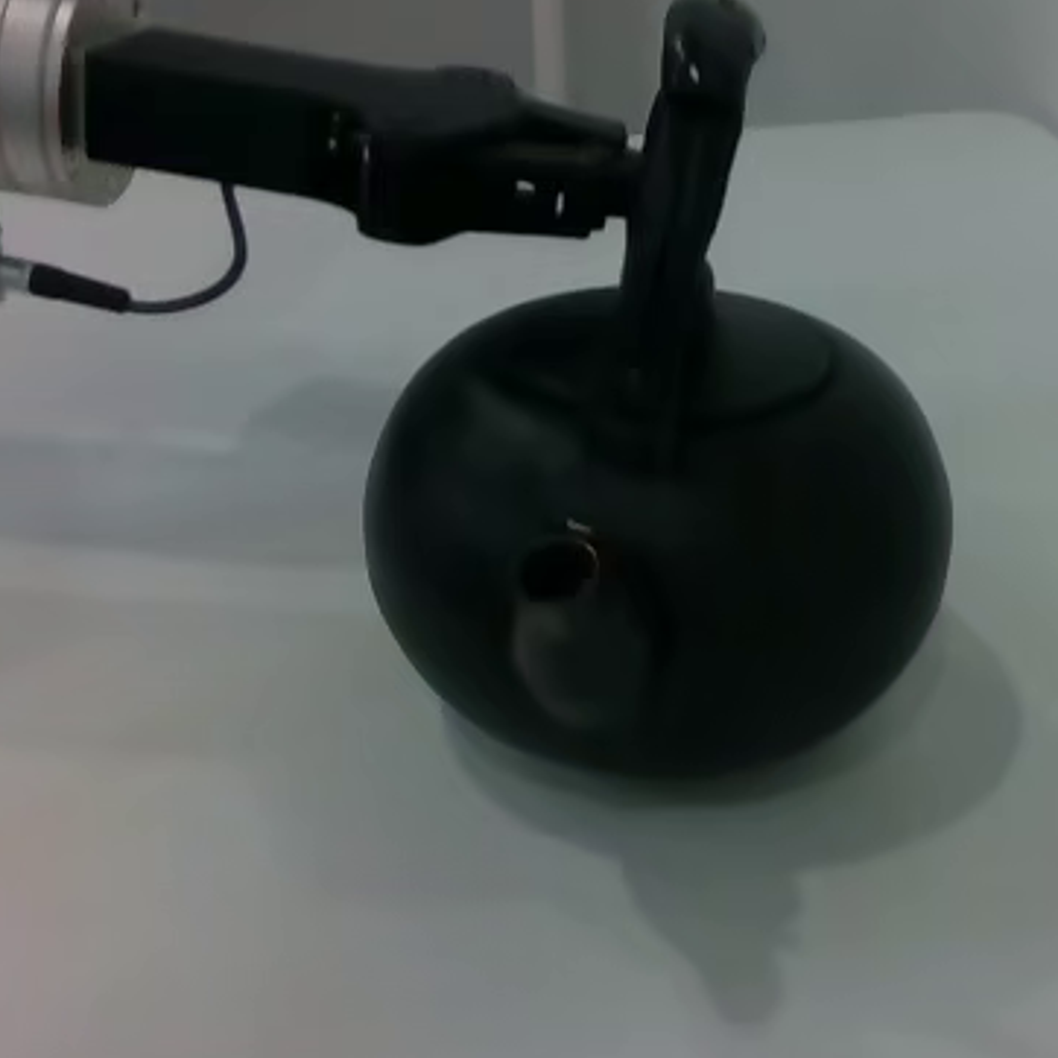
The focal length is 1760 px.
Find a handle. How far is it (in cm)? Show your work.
Position in the image: (688, 165)
Opposite edges: (633, 214), (714, 229)
Apparent size = √((714 − 633)² + (229 − 214)²) = 82 px
Physical size ≈ 1.5 cm
Depth = focal length × physical size / apparent size = 1760 × 1.5 / 82 = 32.2 cm
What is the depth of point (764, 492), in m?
0.330
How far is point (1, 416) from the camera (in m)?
0.505
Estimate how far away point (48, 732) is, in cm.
38.7
